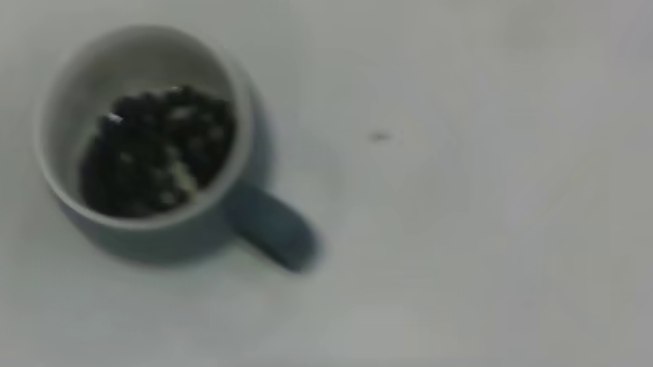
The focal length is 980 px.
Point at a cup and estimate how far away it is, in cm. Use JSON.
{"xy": [145, 58], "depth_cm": 43.8}
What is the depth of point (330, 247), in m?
0.44
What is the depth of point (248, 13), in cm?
46.0
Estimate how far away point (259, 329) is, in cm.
43.1
